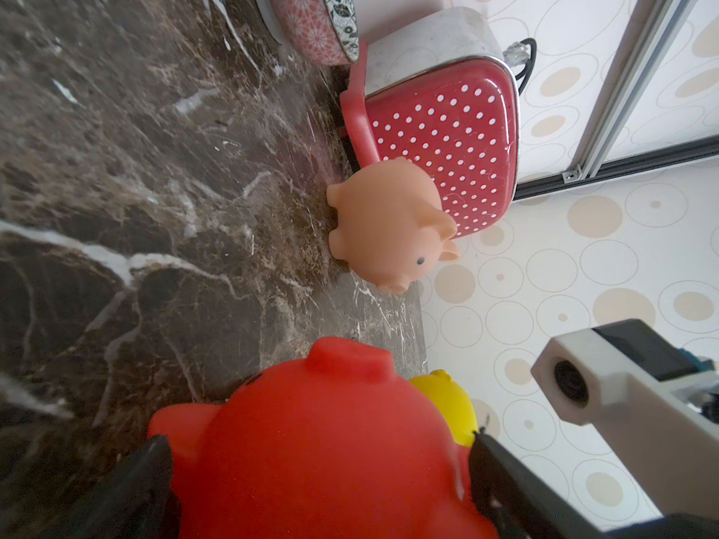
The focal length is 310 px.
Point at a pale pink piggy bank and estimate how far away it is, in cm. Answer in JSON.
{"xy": [393, 234], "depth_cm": 26.5}
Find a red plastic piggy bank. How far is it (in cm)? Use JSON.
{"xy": [326, 461], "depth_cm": 8.1}
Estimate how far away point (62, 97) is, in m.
0.103
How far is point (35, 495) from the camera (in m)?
0.083
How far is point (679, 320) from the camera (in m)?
0.655
